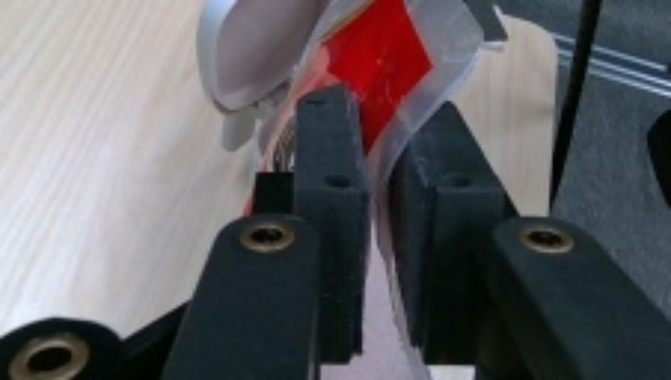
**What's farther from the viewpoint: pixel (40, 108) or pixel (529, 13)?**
pixel (529, 13)

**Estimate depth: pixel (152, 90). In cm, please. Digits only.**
42.8

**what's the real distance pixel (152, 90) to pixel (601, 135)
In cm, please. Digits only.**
103.7

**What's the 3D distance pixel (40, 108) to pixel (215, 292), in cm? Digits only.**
39.1

